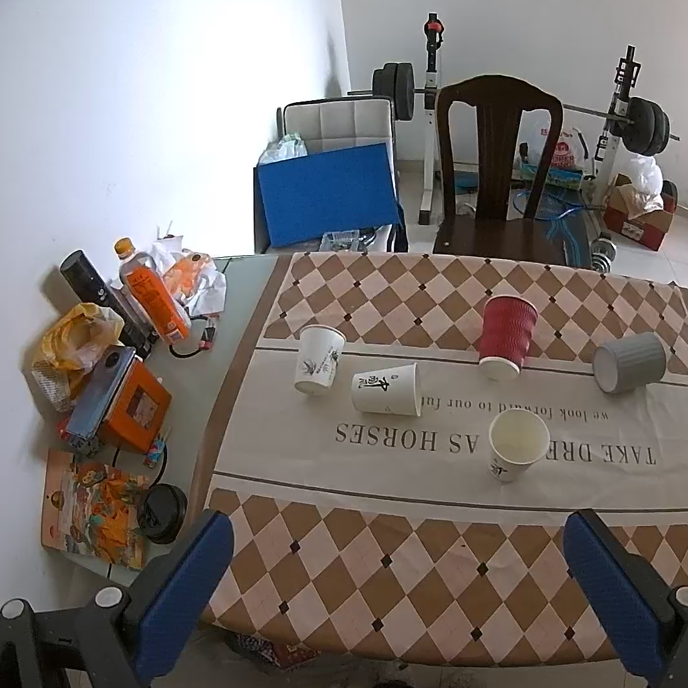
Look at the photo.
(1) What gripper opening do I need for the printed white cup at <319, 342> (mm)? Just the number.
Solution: 60
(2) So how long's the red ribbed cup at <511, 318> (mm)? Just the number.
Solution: 131
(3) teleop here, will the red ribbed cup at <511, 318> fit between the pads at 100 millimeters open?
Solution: Yes.
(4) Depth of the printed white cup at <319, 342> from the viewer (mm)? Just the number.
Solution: 574
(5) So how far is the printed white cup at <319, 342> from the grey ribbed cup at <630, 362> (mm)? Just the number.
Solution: 462
